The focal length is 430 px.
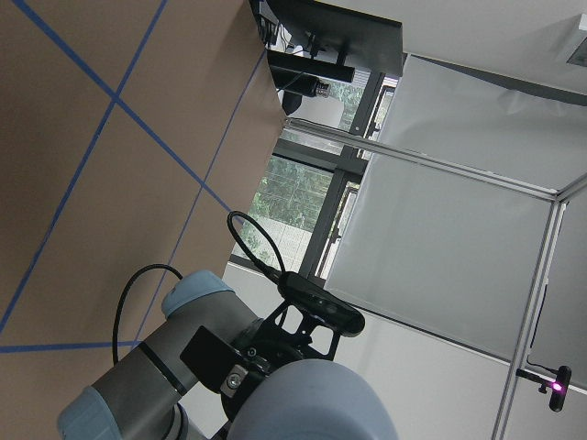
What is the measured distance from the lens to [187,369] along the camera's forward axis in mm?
475

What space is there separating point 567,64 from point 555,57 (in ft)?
0.352

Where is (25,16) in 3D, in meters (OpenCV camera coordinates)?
(-0.297, -0.228, 0.468)

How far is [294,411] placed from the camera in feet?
0.746

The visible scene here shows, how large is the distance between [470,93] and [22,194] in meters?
3.008

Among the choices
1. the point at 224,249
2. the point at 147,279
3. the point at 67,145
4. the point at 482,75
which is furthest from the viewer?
the point at 482,75

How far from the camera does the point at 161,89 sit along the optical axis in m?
0.750

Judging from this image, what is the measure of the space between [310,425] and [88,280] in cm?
62.3

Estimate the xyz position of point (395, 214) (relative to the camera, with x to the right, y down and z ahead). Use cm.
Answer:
(64.1, -4.9, 267.1)

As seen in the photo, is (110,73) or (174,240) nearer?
(110,73)

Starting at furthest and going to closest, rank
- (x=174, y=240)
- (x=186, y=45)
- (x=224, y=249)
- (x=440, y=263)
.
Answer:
(x=440, y=263)
(x=224, y=249)
(x=174, y=240)
(x=186, y=45)

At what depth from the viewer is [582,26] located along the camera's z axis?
7.407ft

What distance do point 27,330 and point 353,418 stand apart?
589 mm

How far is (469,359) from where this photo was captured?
7.925 ft

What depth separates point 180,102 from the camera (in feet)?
2.694

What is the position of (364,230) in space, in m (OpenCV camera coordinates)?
(0.445, 0.055, 2.668)

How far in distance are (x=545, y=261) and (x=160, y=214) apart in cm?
109.2

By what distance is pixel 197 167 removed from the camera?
973 millimetres

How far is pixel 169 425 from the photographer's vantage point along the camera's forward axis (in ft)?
1.564

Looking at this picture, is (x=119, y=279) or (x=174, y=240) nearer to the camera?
(x=119, y=279)

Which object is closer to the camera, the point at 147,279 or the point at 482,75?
the point at 147,279

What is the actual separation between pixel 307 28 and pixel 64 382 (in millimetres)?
957

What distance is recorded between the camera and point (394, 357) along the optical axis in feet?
8.007
